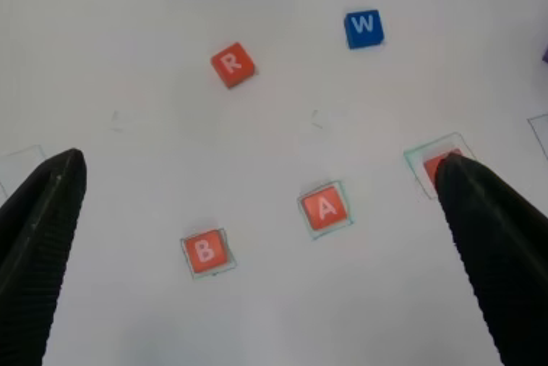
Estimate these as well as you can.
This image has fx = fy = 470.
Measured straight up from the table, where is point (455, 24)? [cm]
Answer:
0.0
